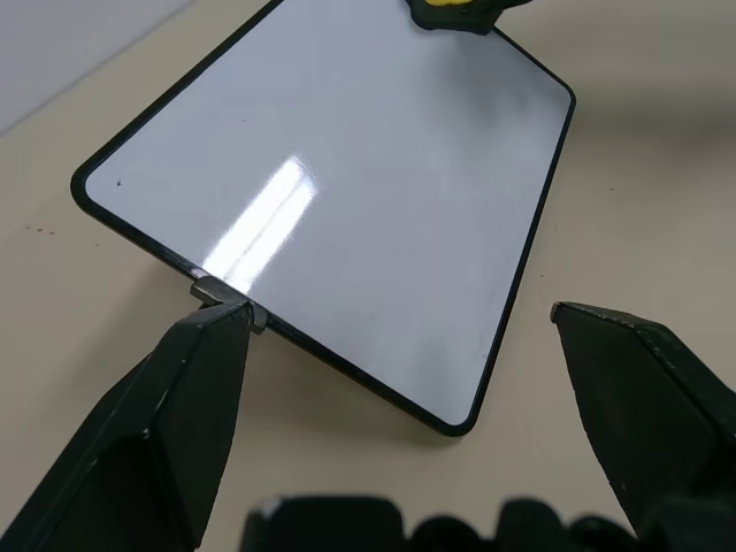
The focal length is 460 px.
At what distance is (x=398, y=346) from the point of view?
0.677 ft

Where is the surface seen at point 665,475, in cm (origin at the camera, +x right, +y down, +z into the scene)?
(4.5, 3.0, 6.7)

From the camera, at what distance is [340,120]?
0.776 ft

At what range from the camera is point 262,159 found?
8.24 inches

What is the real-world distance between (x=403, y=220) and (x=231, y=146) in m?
0.090

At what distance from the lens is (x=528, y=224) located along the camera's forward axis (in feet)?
0.879

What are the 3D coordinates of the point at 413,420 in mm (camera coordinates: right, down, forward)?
(22, 68, 218)

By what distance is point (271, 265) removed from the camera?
194 mm

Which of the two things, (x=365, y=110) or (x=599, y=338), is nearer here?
(x=599, y=338)

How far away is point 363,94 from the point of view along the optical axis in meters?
0.250

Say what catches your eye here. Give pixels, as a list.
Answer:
- small knob (227, 300)

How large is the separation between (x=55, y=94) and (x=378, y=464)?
1.880 ft

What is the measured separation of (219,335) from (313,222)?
0.438ft

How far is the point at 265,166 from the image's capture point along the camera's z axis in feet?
0.684

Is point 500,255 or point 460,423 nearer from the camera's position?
point 460,423

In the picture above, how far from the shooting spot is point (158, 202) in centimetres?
18.2

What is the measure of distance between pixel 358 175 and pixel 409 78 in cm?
8.5

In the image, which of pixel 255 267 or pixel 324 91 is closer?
pixel 255 267
